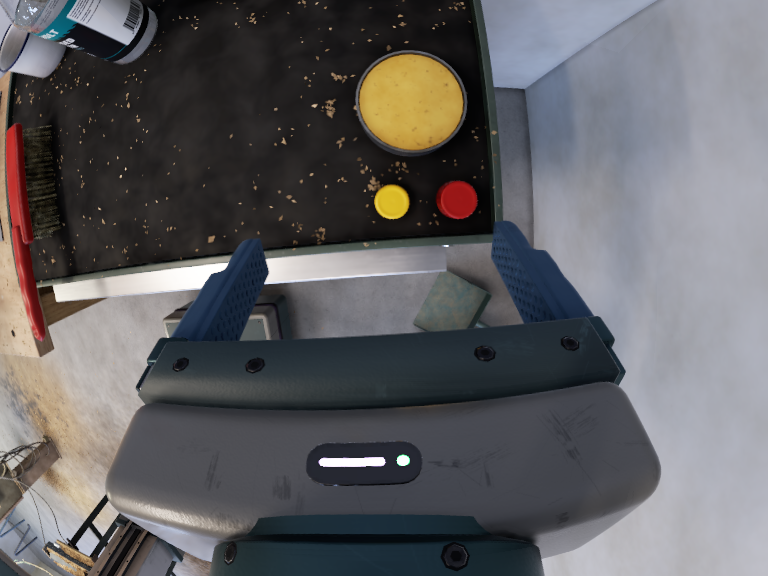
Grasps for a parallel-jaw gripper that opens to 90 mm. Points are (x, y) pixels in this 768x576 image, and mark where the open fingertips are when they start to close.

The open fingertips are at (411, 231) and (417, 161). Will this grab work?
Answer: No

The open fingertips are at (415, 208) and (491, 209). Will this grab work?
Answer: Yes

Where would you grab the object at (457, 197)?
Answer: [[453, 229], [454, 169]]

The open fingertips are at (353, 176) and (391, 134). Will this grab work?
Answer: No

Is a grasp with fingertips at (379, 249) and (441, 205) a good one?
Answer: No

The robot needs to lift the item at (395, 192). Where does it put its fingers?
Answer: [[376, 225], [407, 178]]

